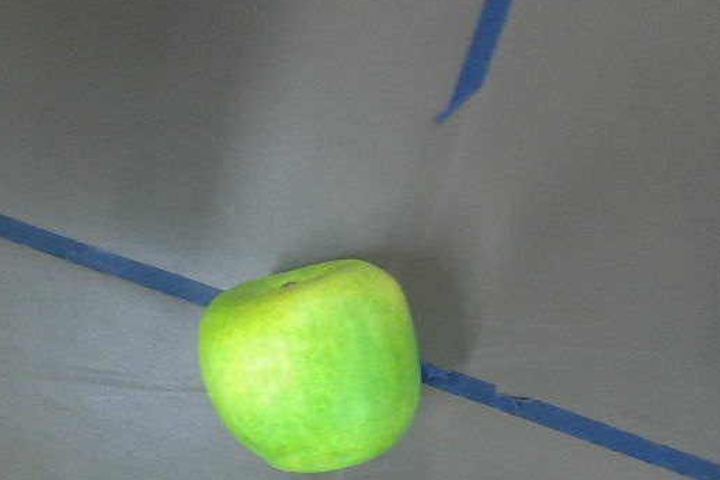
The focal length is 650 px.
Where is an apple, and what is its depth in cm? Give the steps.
Position in the image: (310, 369)
Opposite edges: (210, 395), (416, 344)
Apparent size = sqrt((416 - 210)^2 + (395 - 344)^2) = 212 px
True size ≈ 7.5 cm
Depth = focal length * true size / apparent size = 650 * 7.5 / 212 = 23.0 cm
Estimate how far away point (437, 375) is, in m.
0.28
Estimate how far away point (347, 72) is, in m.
0.26
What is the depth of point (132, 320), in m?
0.29
